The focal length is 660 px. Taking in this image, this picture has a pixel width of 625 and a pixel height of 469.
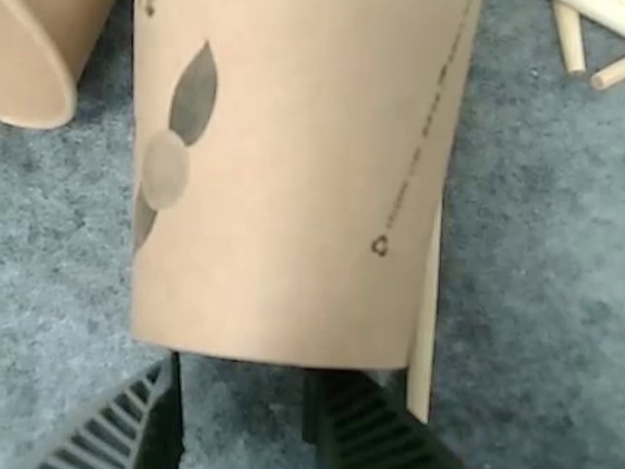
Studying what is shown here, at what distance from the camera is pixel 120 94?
0.14 meters

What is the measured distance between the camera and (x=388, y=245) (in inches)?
3.75

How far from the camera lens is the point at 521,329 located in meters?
0.13

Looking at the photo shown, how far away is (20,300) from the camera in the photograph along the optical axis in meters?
0.14

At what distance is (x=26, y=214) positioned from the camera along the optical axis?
139 millimetres

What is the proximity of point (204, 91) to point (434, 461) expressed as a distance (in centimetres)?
5.9

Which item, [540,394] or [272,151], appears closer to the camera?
[272,151]

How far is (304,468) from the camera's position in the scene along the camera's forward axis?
0.13 m

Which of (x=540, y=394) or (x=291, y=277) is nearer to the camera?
(x=291, y=277)

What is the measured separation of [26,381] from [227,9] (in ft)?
0.29

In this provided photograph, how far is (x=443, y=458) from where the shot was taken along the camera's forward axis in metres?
0.09

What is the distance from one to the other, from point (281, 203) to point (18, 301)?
0.08 m

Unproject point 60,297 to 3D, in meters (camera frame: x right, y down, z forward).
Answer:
(-0.054, 0.013, 0.135)

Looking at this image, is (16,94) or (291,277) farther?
(16,94)

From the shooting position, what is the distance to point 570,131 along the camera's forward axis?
5.44 inches

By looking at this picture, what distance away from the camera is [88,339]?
0.13 m

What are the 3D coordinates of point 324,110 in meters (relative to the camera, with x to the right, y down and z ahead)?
(0.002, -0.017, 0.089)

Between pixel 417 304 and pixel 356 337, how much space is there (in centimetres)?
1.5

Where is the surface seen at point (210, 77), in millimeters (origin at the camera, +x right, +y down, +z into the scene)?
(-14, -22, 91)
